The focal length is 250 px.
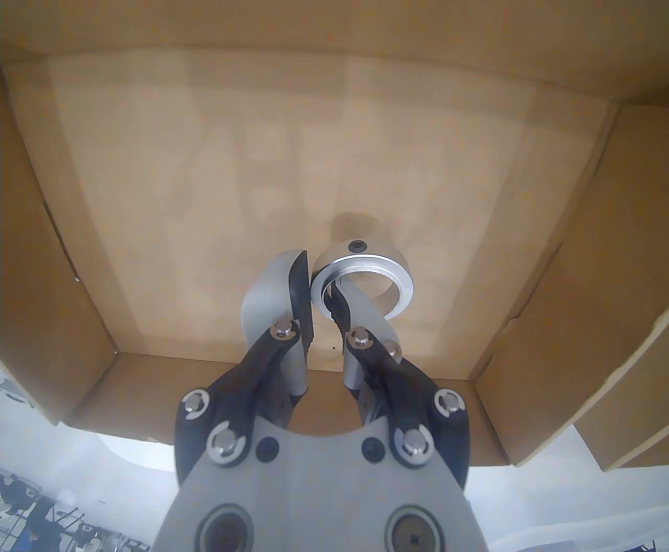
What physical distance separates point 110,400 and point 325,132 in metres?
0.23

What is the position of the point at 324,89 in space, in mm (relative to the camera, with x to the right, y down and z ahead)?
(0, -83, 108)

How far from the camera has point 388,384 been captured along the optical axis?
0.08 metres

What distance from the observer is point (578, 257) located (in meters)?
0.12

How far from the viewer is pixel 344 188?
0.428ft

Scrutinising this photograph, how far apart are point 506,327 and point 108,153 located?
0.26m

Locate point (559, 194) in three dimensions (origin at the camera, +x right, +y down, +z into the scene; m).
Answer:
(0.124, -0.043, 0.124)

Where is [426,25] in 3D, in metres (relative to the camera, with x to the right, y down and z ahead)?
(0.038, -0.095, 0.088)

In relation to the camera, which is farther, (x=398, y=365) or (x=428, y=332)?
(x=428, y=332)

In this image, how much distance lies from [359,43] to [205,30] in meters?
0.06

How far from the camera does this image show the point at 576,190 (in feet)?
0.40

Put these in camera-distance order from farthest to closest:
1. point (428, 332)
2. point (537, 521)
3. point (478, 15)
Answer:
point (537, 521), point (428, 332), point (478, 15)

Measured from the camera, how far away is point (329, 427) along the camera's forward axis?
0.17 metres

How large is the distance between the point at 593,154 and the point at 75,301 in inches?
12.46

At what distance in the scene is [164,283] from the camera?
167 millimetres

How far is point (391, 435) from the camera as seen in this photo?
0.199 feet

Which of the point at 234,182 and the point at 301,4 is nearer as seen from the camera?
the point at 301,4

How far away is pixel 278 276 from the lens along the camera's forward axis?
0.11 m

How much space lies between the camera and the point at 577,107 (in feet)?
0.34

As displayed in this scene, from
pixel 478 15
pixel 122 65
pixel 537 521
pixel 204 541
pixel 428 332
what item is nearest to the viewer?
pixel 204 541

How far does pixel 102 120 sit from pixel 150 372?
17.5 centimetres

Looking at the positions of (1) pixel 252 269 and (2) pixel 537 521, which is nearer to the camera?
(1) pixel 252 269
